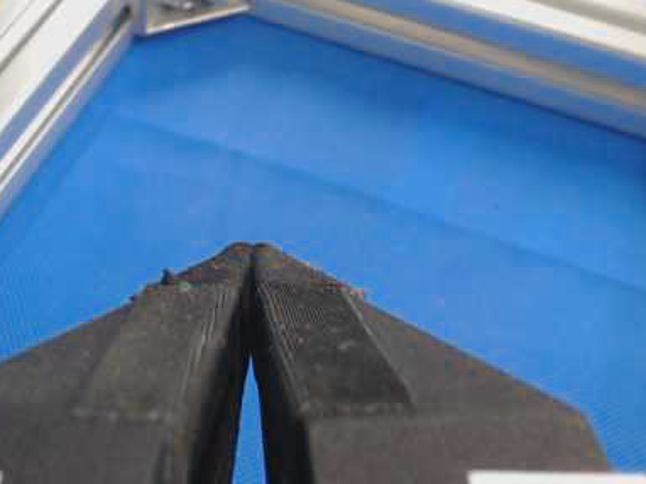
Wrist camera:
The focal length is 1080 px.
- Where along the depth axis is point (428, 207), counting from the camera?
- approx. 11.7 in
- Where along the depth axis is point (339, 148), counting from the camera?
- approx. 12.2 in
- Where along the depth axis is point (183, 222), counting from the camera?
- approx. 11.1 in
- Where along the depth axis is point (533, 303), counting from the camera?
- approx. 11.0 in
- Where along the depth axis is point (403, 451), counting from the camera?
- approx. 2.8 in
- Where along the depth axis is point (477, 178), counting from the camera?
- approx. 12.1 in
